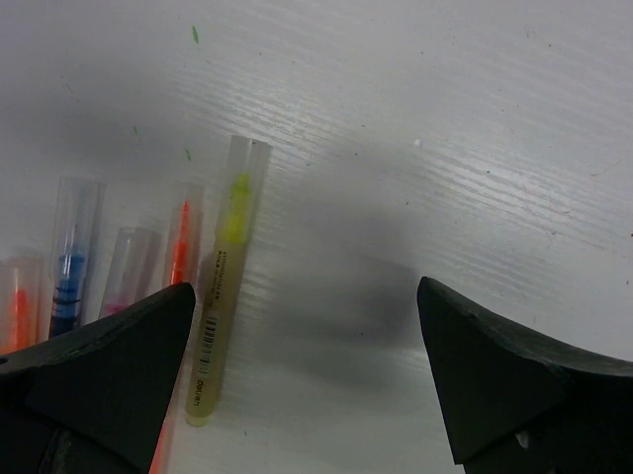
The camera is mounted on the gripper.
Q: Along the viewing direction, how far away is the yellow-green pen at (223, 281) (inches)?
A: 6.2 inches
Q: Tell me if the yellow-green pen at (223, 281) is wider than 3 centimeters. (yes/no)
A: no
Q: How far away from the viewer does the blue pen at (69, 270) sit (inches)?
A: 6.1 inches
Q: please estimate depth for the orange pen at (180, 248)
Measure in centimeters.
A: 15.4 centimeters
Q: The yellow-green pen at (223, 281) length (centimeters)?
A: 12.3 centimeters
